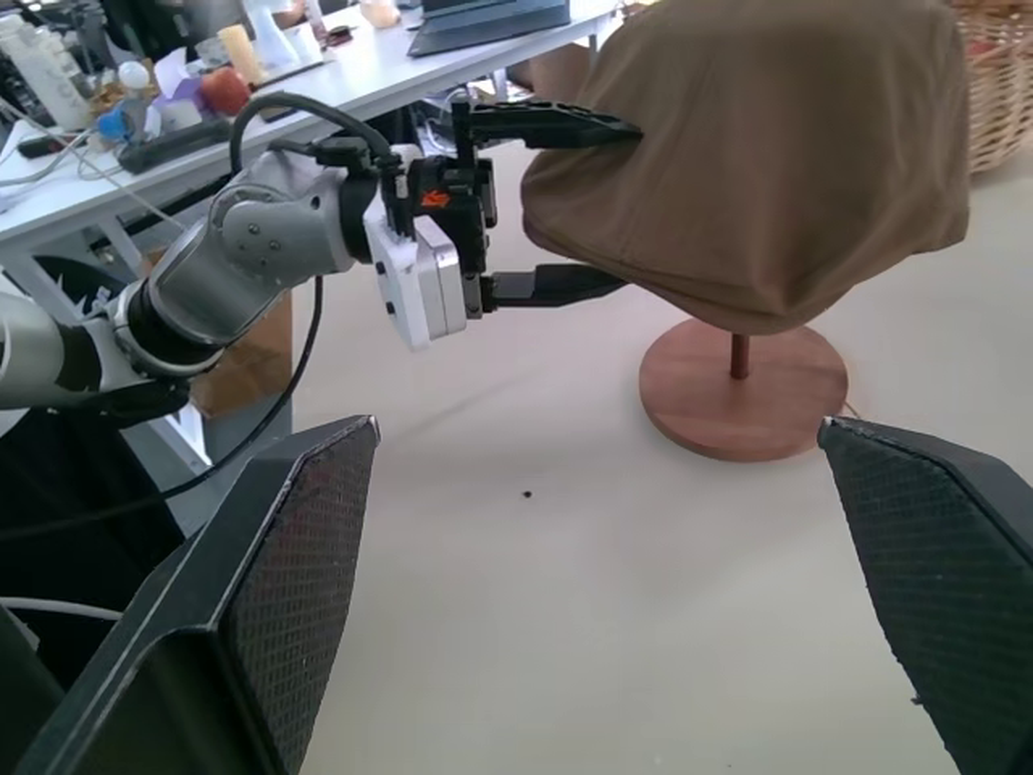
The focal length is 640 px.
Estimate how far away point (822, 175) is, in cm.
28.4
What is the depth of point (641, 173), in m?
0.306
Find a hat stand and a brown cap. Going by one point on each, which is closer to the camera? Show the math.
Hat stand: at (743, 393), depth ≈ 43.9 cm
Brown cap: at (773, 162), depth ≈ 28.6 cm
Depths: 28.6 < 43.9
Closer: brown cap
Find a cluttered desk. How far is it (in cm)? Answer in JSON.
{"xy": [194, 128], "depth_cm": 106.7}
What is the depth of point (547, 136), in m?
0.310
